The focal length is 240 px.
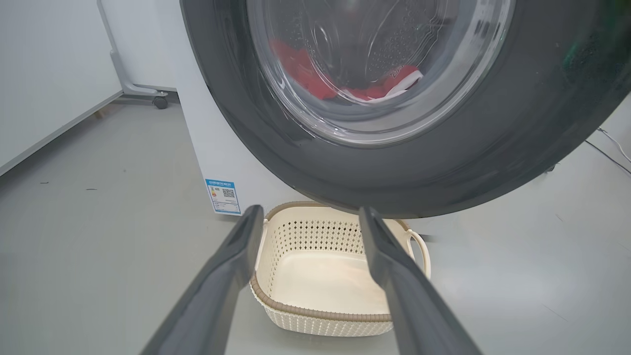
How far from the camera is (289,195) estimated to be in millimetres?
535

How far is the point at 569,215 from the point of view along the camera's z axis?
72.4 centimetres

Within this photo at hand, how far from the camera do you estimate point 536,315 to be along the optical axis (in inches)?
19.07

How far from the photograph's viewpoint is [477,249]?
607 millimetres

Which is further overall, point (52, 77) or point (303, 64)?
point (52, 77)

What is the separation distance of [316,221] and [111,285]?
439 millimetres

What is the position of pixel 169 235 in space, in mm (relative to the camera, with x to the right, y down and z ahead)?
(-354, 112, 574)

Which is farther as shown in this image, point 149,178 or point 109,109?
point 109,109

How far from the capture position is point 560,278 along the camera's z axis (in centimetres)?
55.2

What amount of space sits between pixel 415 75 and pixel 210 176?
440 mm

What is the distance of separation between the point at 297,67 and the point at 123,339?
0.554m

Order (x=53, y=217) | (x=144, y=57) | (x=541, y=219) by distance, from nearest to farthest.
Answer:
1. (x=53, y=217)
2. (x=541, y=219)
3. (x=144, y=57)

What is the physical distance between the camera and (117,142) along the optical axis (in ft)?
2.834

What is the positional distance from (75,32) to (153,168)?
57.5 cm

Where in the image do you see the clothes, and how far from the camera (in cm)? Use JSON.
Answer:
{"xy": [305, 79], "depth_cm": 40.4}

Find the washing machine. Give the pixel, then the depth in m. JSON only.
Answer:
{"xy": [197, 148], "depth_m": 0.475}

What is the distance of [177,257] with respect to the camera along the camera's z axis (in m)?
0.533

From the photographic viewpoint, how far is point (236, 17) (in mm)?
323

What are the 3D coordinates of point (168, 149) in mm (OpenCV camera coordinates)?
(-525, -143, 845)
